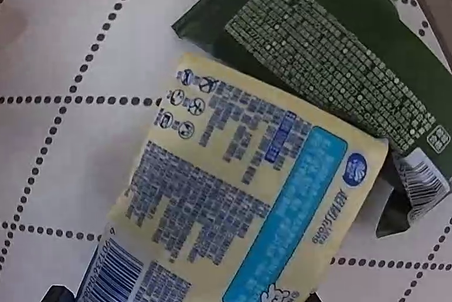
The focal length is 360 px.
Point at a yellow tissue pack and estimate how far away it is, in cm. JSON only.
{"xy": [233, 213], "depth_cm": 9.2}
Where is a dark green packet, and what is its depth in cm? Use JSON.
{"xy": [301, 22], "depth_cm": 11.2}
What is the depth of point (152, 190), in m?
0.096
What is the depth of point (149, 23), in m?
0.127
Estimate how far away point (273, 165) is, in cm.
8.8
